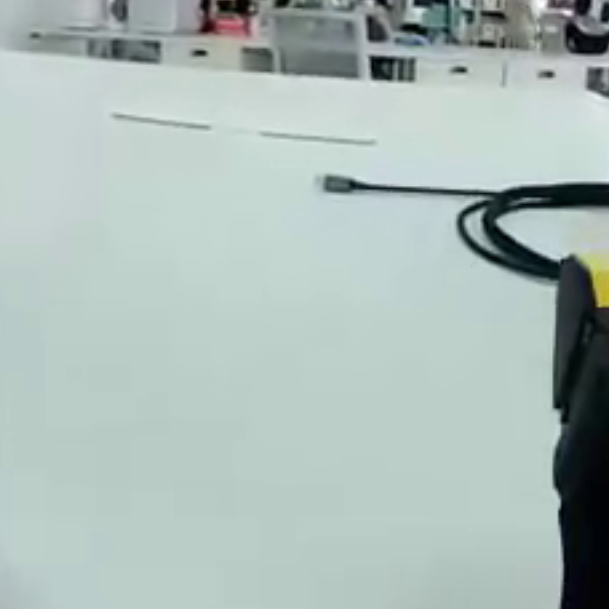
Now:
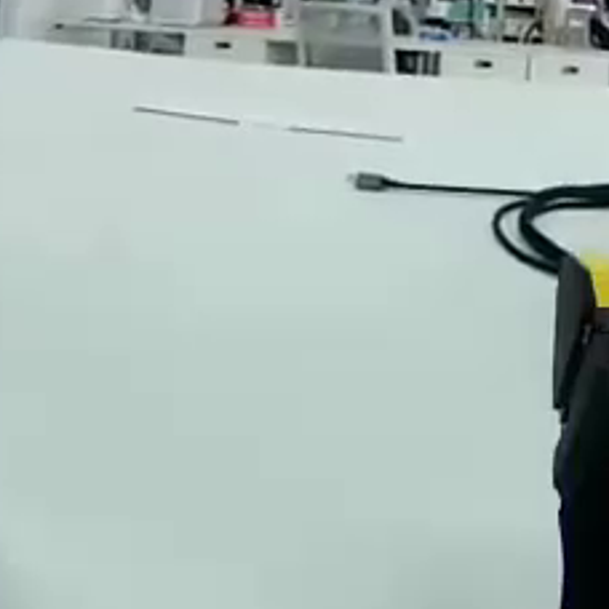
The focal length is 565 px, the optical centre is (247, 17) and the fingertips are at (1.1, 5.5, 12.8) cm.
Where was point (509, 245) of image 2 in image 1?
[474, 244]
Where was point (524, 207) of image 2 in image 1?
[488, 206]
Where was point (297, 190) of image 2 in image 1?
[273, 194]
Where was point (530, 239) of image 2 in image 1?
[494, 237]
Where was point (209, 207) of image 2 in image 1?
[183, 210]
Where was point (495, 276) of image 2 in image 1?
[463, 275]
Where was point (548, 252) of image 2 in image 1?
[513, 250]
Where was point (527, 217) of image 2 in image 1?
[491, 216]
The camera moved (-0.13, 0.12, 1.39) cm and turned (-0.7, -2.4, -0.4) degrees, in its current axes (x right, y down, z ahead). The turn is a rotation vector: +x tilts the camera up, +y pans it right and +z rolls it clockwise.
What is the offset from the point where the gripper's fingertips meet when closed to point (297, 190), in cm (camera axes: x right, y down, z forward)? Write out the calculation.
Same point in image 1: (273, 194)
Lens distortion: small
Corrected for the turn = (273, 194) rotated by (0.7, 2.4, 0.4) degrees = (295, 187)
Disparity in y = 187 − 190 = -3 px, too small to triangulate
Depth ≈ 37.2 cm
Right of the camera ≈ 3.5 cm
Down from the camera ≈ 11.8 cm
Offset = (right, down, depth) − fingertips = (3.5, 11.8, 37.2) − (1.1, 5.5, 12.8) = (2.4, 6.3, 24.4) cm
Between the fingers? no
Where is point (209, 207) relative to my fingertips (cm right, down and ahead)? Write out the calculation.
Same point in image 1: (183, 210)
Lens distortion: small
Corrected for the turn = (183, 210) rotated by (0.7, 2.4, 0.4) degrees = (206, 201)
Disparity in y = 201 − 207 = -6 px, too small to triangulate
Depth ≈ 33.1 cm
Right of the camera ≈ -2.3 cm
Down from the camera ≈ 11.6 cm
Offset = (right, down, depth) − fingertips = (-2.3, 11.6, 33.1) − (1.1, 5.5, 12.8) = (-3.4, 6.1, 20.3) cm
Between the fingers? no
